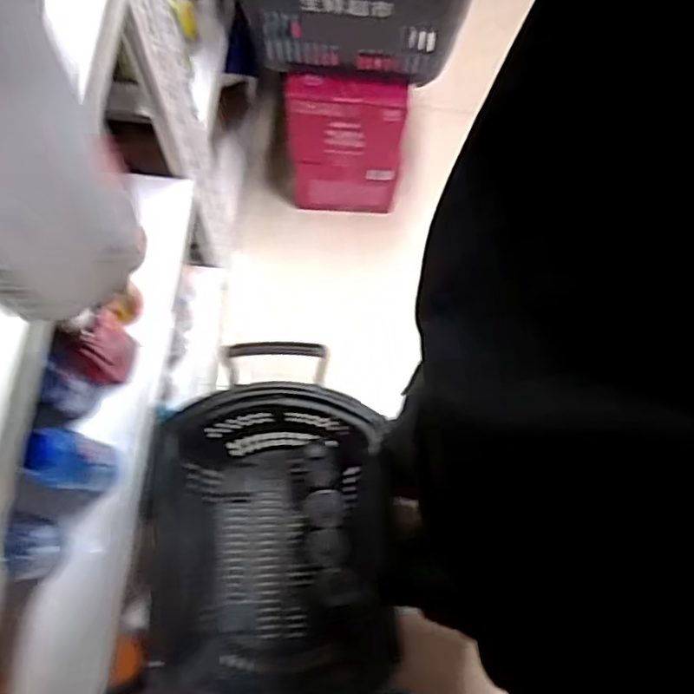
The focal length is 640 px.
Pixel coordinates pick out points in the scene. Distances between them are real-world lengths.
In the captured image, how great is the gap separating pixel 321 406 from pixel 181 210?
0.408 meters

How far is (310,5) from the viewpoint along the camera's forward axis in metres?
0.998

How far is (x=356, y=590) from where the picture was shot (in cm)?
106.4

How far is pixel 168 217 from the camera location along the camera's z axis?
42.37 inches

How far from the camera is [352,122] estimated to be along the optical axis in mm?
1237

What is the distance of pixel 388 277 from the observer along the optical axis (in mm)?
1697

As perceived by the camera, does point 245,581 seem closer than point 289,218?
Yes

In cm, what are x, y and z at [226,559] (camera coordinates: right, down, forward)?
(-24.0, 42.3, 126.9)

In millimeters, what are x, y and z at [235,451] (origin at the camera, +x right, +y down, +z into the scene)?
(-224, 210, 1279)

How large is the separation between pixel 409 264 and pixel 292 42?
709mm

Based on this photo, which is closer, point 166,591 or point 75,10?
point 75,10

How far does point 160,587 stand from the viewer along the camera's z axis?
1.183 metres

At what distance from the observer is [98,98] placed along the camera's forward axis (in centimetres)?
62.3

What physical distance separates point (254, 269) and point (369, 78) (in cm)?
54.1

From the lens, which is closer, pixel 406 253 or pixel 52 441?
pixel 52 441

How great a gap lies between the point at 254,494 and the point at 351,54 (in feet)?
2.910

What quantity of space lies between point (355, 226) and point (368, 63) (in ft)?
1.669

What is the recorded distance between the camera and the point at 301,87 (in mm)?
1169

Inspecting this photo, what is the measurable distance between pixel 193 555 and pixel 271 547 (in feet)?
0.528

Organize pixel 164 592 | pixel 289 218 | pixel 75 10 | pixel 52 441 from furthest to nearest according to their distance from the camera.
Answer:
pixel 289 218
pixel 164 592
pixel 52 441
pixel 75 10

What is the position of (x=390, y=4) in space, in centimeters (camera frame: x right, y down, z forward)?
(6.8, -53.5, 99.3)

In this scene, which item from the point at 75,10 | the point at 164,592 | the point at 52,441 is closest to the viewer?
the point at 75,10

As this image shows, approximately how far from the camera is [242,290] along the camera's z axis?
1489mm
